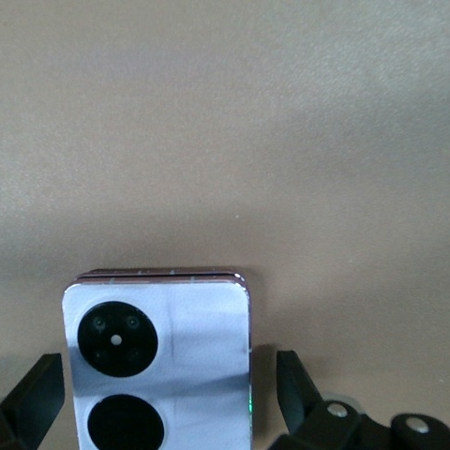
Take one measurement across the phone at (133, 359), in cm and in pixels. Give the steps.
Real size ≈ 6.8 cm
Edges: (69, 359), (249, 359)
Size in pixels = 249 - 69 = 180 px
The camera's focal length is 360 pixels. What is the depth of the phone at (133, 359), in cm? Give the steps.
Depth = focal length × real size / size in pixels = 360 × 6.8 / 180 = 13.6 cm
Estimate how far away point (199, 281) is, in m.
0.133
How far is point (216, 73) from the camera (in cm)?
13.7
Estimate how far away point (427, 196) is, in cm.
13.8
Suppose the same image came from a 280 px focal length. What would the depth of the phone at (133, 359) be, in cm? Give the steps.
Depth = focal length × real size / size in pixels = 280 × 6.8 / 180 = 10.6 cm
